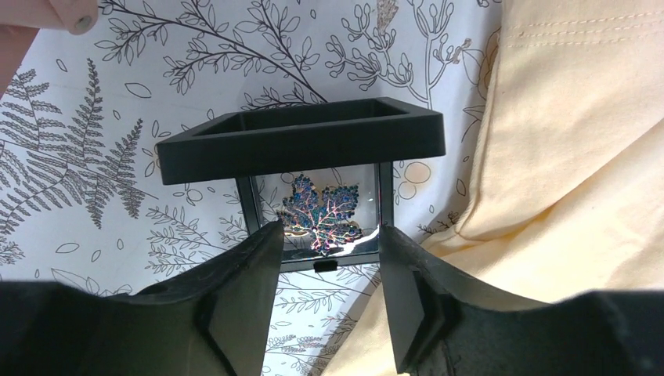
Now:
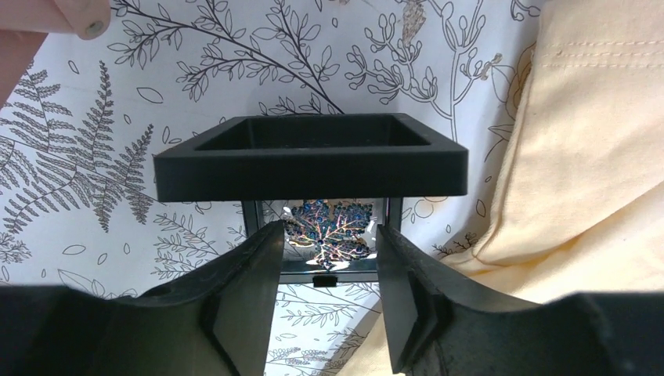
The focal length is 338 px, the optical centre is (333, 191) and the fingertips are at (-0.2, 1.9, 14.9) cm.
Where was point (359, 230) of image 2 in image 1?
[349, 212]
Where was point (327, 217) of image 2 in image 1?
[317, 203]
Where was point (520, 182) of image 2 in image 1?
[494, 158]
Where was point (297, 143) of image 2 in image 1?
[286, 125]
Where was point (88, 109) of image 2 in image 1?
[78, 106]
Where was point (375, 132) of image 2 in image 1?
[360, 113]
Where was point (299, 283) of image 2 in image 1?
[292, 271]
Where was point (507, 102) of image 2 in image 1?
[479, 84]
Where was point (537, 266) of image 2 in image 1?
[515, 238]
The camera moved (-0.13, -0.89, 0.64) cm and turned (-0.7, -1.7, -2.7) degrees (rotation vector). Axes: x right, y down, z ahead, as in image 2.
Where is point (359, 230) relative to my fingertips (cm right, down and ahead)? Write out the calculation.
Match in image 1: (349, 212)
Lens distortion: small
Without the rotation = (349, 212) rotated by (0.7, 1.7, 2.7) degrees = (358, 209)
Disparity in y = 209 − 230 = -21 px
Pixels from centre = 209 − 191 = 18 px
Depth = (focal length × move down − pixels from centre × move ahead) ÷ disparity = (338 × (-0.89) − 18 × 0.64) ÷ (-21) = (-300.82 − 11.52) ÷ (-21) = -312.34 ÷ (-21) = 14.9 cm
Right of the camera = (x − centre x) × depth ÷ focal length = (359 − 333) × 14.9 ÷ 338 = 1.1 cm
Down from the camera = (y − centre y) × depth ÷ focal length = (230 − 191) × 14.9 ÷ 338 = 1.7 cm
Offset = (right, down, depth) − fingertips = (1.1, 1.7, 14.9) − (-0.2, 1.9, 14.9) = (1.3, -0.2, 0.0) cm
Between the fingers? yes
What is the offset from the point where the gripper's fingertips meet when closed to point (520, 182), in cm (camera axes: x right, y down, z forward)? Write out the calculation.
Match in image 1: (494, 158)
Lens distortion: small
Without the rotation = (494, 158) rotated by (0.7, 1.7, 2.7) degrees = (508, 161)
Disparity in y = 161 − 182 = -21 px
Pixels from centre = 161 − 191 = -30 px
Depth = (focal length × move down − pixels from centre × move ahead) ÷ disparity = (338 × (-0.89) − (-30) × 0.64) ÷ (-21) = (-300.82 − (-19.2)) ÷ (-21) = -281.62 ÷ (-21) = 13.4 cm
Right of the camera = (x − centre x) × depth ÷ focal length = (520 − 333) × 13.4 ÷ 338 = 7.4 cm
Down from the camera = (y − centre y) × depth ÷ focal length = (182 − 191) × 13.4 ÷ 338 = -0.4 cm
Offset = (right, down, depth) − fingertips = (7.4, -0.4, 13.4) − (-0.2, 1.9, 14.9) = (7.6, -2.3, -1.5) cm
Between the fingers? no
